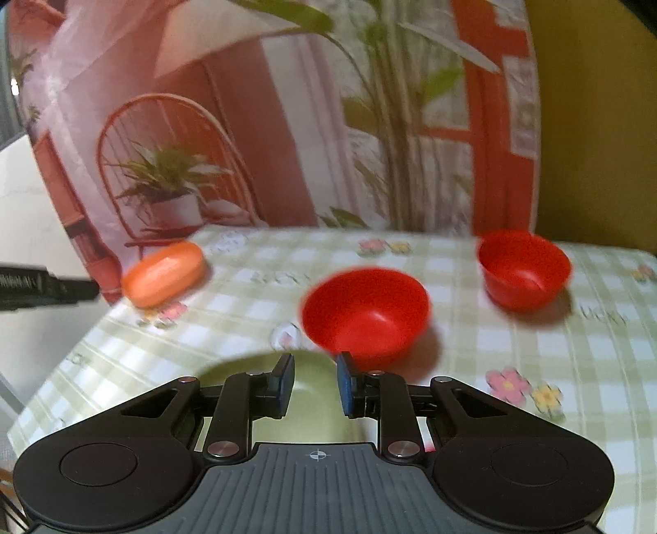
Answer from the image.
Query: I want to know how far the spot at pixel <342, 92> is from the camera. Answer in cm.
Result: about 40.0 cm
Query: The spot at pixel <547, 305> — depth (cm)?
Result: about 28.6 cm
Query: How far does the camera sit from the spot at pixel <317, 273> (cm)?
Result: about 42.3 cm
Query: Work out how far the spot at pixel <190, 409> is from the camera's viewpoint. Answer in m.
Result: about 0.073 m
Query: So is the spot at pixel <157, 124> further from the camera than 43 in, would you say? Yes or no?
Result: no
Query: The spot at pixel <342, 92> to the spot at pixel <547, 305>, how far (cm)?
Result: about 40.8 cm
